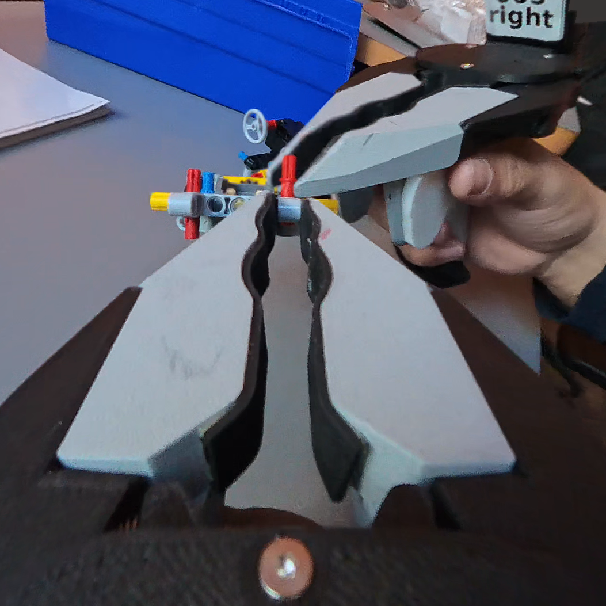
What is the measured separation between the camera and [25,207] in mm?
242

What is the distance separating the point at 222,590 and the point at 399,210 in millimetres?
158

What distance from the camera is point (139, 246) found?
0.252 meters

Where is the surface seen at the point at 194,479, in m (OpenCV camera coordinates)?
(-0.016, 0.025, 0.072)

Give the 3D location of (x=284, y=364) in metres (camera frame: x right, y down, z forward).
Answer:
(-0.010, 0.026, 0.230)

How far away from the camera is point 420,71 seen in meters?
0.211

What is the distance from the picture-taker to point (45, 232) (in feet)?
0.771

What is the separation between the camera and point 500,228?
0.823 feet

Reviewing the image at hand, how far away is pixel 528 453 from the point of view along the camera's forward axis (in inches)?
2.74

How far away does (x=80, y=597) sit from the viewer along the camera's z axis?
0.168 ft

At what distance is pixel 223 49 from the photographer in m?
0.379

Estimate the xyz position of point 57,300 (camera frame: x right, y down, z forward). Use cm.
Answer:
(-11.2, -0.4, 20.9)

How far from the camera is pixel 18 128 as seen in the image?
0.913 ft
